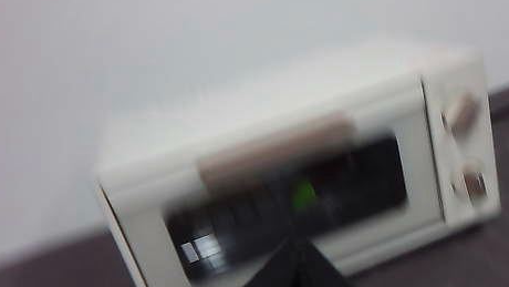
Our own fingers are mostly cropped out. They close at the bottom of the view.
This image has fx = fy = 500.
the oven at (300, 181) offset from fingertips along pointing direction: 31.7 cm
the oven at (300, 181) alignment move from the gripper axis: 0.2 cm right; 11.3 cm down
